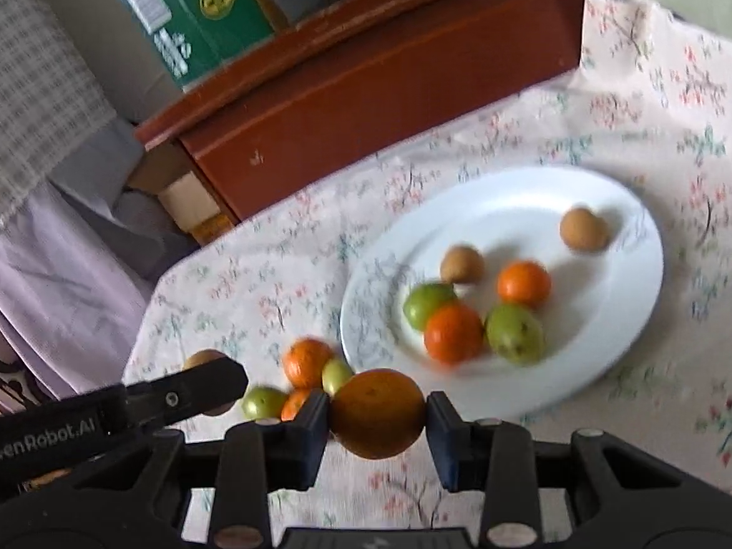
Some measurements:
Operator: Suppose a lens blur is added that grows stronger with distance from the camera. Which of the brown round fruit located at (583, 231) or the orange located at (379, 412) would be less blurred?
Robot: The orange.
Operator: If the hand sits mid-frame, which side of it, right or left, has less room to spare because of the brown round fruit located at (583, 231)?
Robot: Right.
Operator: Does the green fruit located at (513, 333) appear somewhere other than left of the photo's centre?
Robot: Yes.
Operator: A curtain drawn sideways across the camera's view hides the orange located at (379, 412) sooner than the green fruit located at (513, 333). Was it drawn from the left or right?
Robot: Left.
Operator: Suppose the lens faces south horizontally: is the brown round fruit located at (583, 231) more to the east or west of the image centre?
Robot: West.
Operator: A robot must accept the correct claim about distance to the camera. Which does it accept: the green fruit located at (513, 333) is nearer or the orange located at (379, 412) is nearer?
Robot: The orange is nearer.
